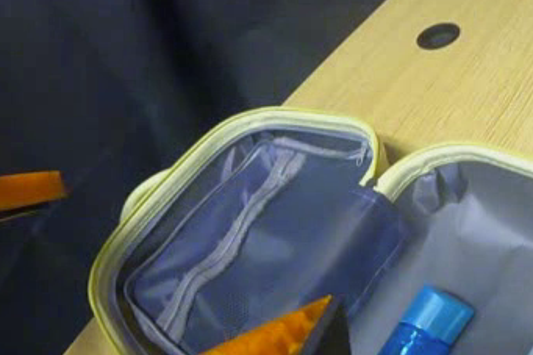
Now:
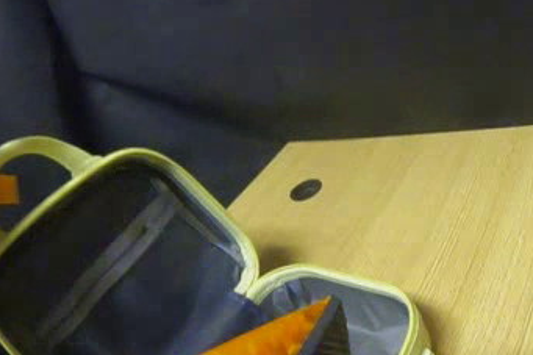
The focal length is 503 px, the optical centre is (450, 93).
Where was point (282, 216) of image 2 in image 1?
[408, 67]
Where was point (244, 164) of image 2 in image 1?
[353, 2]
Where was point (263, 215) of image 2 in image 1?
[382, 64]
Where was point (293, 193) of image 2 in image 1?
[420, 39]
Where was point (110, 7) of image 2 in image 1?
out of view
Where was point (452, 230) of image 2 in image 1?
out of view
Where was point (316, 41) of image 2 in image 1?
out of view
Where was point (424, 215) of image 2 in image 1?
out of view
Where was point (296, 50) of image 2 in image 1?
out of view
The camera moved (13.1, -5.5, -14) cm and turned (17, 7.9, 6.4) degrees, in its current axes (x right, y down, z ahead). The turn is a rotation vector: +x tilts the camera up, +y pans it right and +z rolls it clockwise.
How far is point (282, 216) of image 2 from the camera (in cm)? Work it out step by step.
Match in image 1: (408, 67)
Lens distortion: too large to triangulate
Depth by eye: about 69.0 cm
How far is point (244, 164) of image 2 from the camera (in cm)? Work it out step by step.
Match in image 1: (353, 2)
Lens distortion: too large to triangulate
Depth by eye: about 91.9 cm
